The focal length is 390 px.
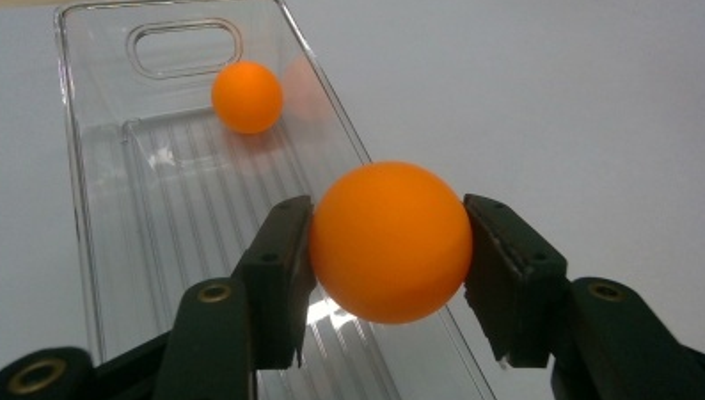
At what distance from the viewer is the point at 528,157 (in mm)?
272

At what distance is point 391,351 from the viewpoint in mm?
186

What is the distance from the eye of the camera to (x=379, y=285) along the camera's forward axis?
79 millimetres

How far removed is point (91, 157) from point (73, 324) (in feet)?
0.30

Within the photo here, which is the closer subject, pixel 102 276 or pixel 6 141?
pixel 102 276

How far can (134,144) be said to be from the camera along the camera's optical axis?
21.9cm

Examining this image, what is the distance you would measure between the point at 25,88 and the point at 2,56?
3.1 centimetres

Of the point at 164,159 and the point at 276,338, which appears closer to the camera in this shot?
the point at 276,338

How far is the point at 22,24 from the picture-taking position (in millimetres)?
248

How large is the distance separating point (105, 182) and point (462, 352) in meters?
0.21

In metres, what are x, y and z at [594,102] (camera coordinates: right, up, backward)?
(0.200, 0.081, -0.319)

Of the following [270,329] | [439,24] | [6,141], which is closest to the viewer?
[270,329]

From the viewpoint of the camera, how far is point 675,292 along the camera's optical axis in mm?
235

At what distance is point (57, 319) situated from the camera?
0.557 feet

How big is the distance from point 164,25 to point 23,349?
6.28 inches

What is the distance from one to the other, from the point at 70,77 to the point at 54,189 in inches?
3.14

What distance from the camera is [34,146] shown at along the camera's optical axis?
20.8 centimetres

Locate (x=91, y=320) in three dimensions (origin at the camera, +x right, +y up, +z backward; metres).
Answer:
(-0.117, -0.054, -0.170)

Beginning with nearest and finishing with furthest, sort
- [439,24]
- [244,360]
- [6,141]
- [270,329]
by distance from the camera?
[244,360], [270,329], [6,141], [439,24]

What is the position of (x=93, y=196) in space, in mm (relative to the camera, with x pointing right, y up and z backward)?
(-136, 2, -200)

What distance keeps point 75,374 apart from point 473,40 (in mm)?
353

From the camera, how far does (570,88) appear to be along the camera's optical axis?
0.32 meters

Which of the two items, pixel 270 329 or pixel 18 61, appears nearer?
pixel 270 329
